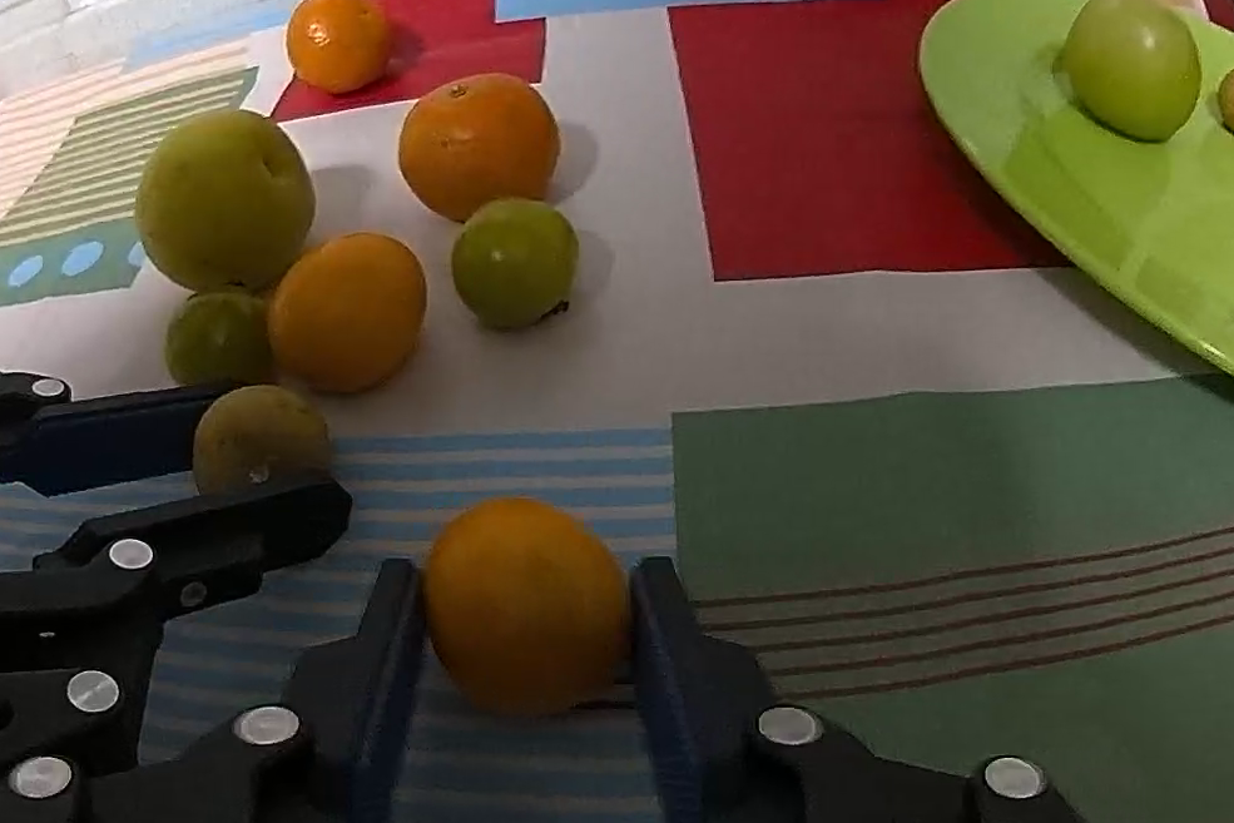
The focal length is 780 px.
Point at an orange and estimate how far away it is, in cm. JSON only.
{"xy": [524, 593], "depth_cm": 10.6}
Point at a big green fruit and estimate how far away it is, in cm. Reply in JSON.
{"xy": [224, 191], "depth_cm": 17.3}
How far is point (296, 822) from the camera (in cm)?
6.7
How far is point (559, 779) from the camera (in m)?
0.111
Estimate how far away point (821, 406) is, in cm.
14.8
